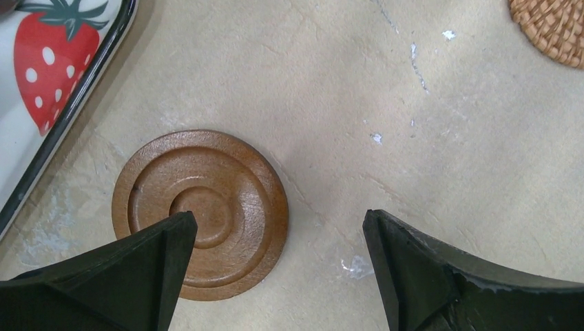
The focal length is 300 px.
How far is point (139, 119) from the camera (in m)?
0.183
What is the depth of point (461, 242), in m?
0.189
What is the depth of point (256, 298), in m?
0.201
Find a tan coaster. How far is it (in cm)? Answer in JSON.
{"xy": [550, 18], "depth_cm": 16.3}
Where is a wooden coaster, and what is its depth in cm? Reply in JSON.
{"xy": [197, 172], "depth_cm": 18.0}
